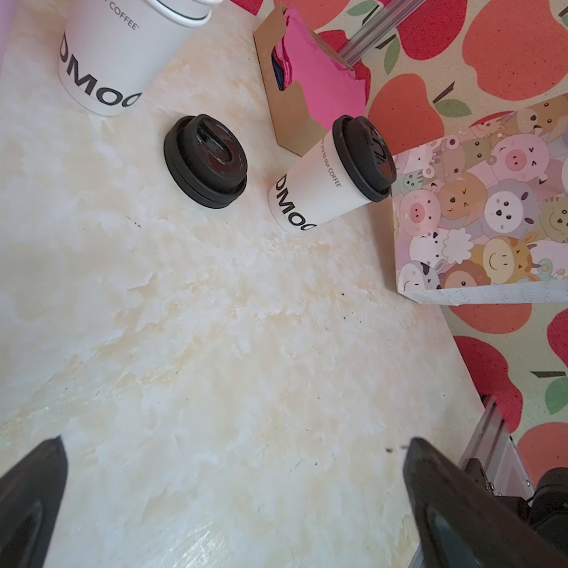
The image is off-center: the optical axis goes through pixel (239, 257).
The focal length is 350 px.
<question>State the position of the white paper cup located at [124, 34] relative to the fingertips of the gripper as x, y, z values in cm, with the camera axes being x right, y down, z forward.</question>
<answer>(-7.0, -18.6, 13.6)</answer>
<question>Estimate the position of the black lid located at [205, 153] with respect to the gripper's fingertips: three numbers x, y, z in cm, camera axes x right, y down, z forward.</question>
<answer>(-2.5, -13.6, 22.5)</answer>
